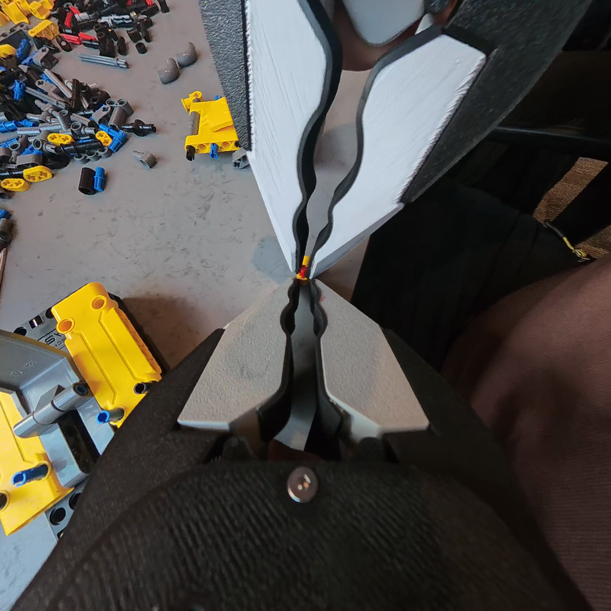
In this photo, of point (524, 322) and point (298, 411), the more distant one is point (524, 322).
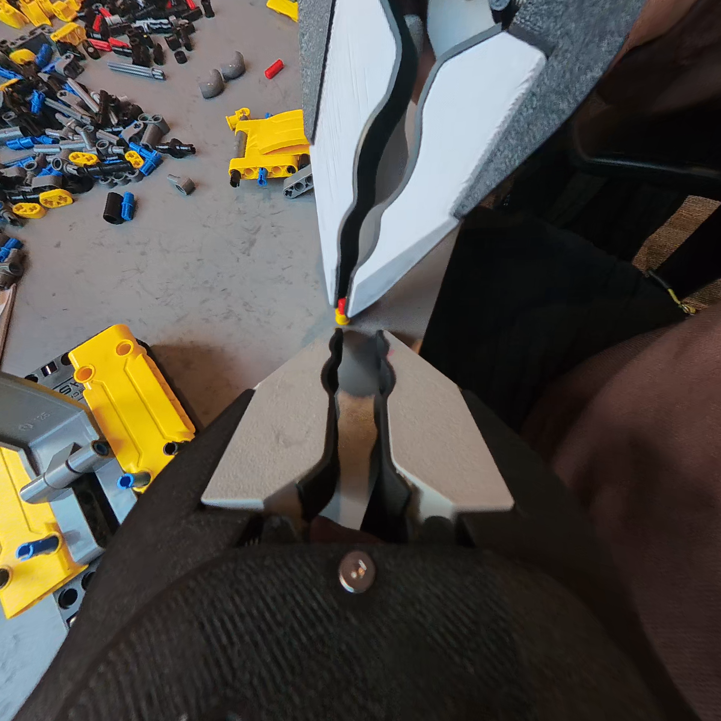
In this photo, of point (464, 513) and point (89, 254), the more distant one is point (89, 254).
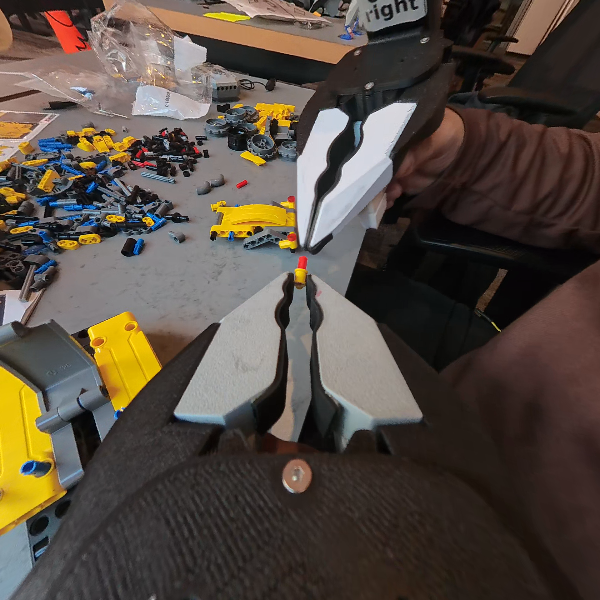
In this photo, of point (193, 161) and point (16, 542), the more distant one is point (193, 161).
